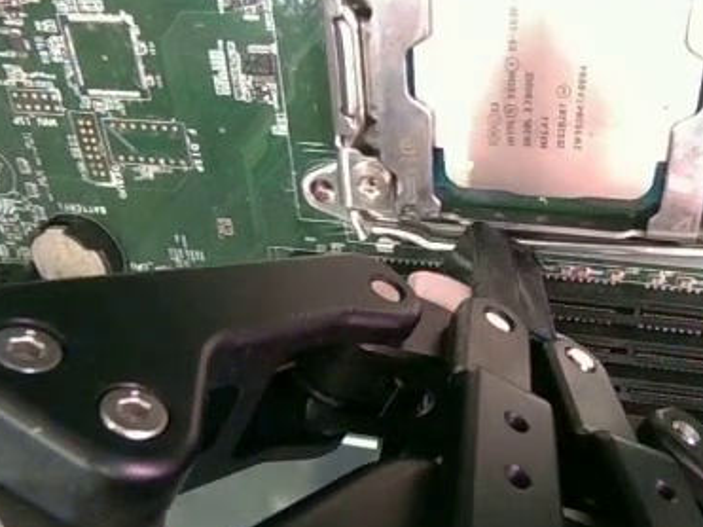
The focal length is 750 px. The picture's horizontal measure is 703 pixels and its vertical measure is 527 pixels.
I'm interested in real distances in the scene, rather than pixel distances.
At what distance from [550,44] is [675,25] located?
0.02 meters

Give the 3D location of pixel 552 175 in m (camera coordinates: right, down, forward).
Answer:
(0.037, -0.016, 0.138)

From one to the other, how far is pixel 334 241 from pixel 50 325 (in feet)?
0.32

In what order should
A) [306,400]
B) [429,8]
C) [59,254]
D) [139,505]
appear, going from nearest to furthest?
[139,505]
[306,400]
[429,8]
[59,254]

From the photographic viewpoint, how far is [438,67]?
0.443ft

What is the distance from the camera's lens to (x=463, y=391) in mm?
94

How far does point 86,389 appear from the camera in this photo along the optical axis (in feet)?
0.24

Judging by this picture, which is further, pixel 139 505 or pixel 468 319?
pixel 468 319

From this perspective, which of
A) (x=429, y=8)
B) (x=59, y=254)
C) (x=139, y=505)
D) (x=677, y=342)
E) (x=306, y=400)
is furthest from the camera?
(x=59, y=254)

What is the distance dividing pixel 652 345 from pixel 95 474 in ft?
0.41

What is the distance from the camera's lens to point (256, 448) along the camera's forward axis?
0.340 feet

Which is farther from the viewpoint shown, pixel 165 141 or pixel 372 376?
pixel 165 141

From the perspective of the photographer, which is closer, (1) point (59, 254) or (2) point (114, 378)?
(2) point (114, 378)

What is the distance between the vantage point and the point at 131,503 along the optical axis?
67 millimetres

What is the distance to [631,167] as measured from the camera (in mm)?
132

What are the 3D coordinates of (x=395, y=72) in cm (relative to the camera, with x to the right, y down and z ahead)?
(0.8, -3.5, 13.9)

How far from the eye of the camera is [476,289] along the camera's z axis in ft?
0.41

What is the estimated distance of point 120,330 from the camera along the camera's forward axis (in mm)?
81

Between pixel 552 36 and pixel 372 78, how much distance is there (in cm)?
3.4

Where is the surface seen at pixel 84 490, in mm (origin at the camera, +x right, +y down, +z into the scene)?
(-23, 20, 66)

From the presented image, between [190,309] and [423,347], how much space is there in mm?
37

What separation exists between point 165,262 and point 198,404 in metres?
0.12

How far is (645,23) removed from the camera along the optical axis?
12.0cm
